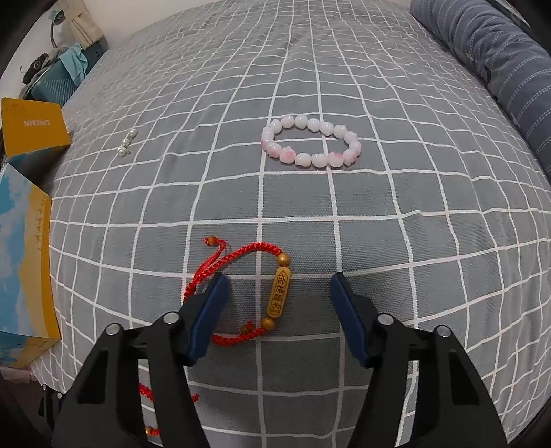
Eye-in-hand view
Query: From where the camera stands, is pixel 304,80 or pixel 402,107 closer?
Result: pixel 402,107
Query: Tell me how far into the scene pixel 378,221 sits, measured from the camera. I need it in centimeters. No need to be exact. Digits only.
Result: 13
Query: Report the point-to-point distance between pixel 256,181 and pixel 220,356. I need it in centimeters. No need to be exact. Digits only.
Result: 12
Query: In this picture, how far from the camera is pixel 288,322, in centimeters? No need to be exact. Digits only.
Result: 11
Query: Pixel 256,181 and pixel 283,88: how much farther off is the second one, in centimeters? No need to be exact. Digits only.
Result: 6
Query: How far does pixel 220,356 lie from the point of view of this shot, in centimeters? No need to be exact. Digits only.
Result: 11
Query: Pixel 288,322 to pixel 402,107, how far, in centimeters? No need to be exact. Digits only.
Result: 24
